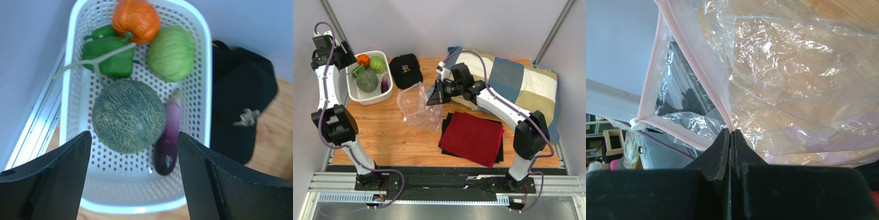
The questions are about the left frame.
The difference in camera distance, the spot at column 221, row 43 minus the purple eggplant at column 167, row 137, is 7.0cm.
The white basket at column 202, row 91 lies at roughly 36.4cm from the camera.
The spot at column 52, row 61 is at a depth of 38.8cm.
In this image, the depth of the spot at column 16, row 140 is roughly 35.7cm.
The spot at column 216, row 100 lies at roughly 37.8cm from the camera.
